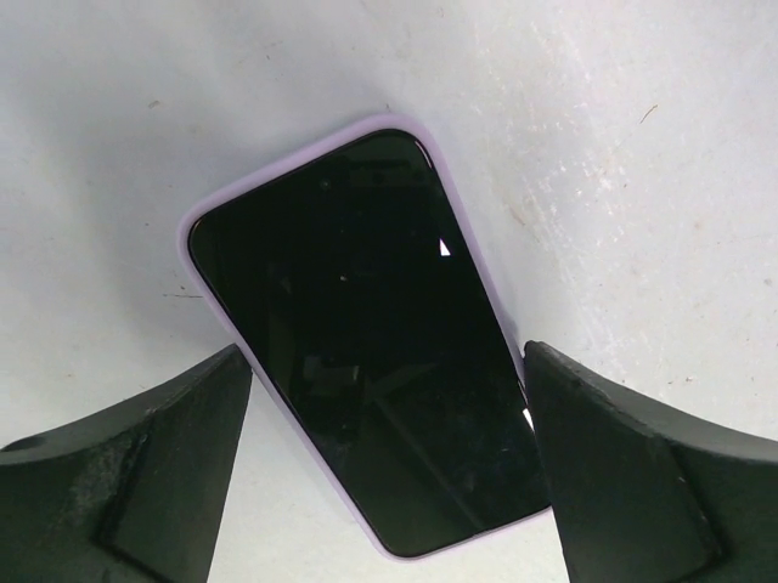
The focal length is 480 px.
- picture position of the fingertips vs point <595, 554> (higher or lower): higher
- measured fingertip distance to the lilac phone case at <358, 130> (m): 0.066
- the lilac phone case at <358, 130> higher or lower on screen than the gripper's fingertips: higher
